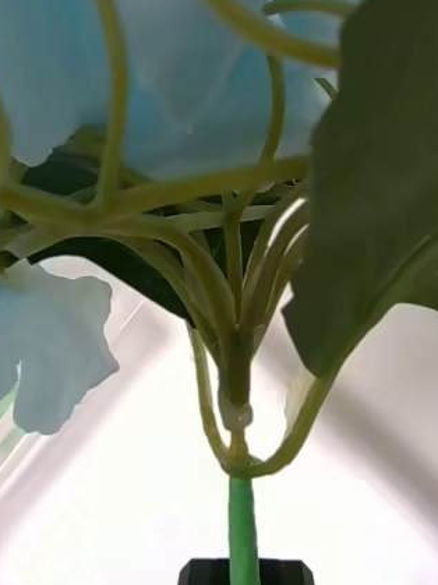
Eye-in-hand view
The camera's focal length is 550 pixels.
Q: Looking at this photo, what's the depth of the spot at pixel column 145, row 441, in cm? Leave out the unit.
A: 33.7
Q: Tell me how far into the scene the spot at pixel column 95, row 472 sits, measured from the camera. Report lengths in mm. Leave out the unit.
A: 348
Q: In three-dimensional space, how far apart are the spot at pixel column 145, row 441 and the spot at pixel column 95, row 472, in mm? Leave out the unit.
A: 42
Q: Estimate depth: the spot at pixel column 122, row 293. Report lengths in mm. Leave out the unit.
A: 329
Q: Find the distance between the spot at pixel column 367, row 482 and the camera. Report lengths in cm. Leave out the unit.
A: 30.1
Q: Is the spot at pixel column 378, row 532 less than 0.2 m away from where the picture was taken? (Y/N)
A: N
